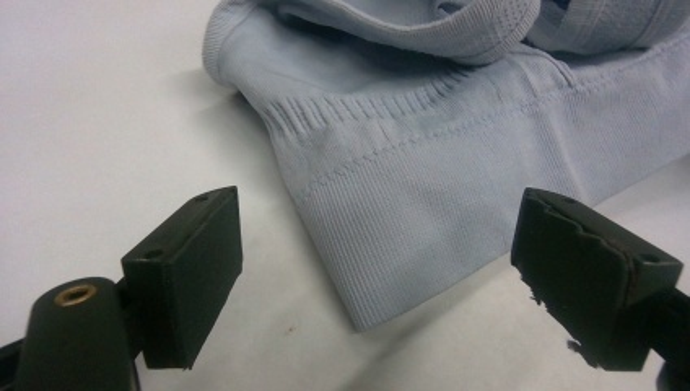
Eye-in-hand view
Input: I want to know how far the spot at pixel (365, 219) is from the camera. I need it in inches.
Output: 5.2
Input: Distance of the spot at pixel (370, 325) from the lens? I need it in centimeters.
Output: 12.4
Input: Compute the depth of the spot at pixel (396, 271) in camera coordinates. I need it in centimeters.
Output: 12.9
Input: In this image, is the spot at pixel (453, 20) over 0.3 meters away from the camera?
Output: no
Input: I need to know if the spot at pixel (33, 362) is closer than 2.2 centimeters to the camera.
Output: no
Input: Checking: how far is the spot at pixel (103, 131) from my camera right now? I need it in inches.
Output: 6.4
